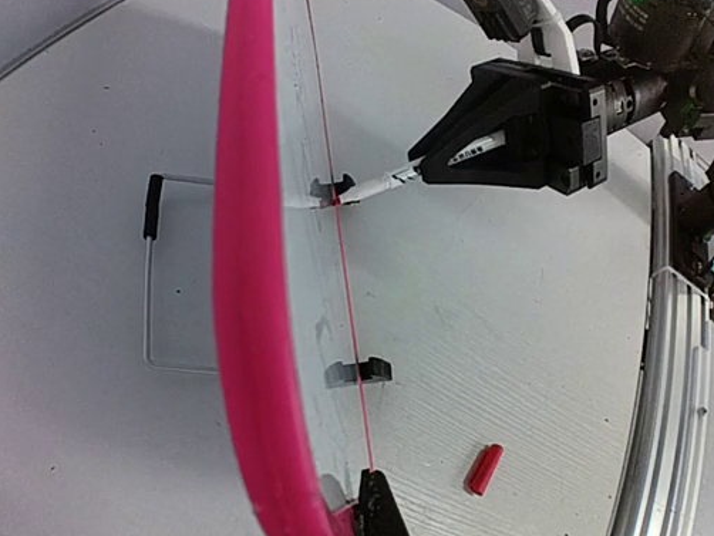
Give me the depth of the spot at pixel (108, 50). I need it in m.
Depth: 0.416 m.
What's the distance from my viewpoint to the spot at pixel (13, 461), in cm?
Depth: 24.4 cm.
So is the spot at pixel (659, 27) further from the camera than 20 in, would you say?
Nope.
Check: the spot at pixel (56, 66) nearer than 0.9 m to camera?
Yep.
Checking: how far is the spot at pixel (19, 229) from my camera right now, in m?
About 0.311 m.
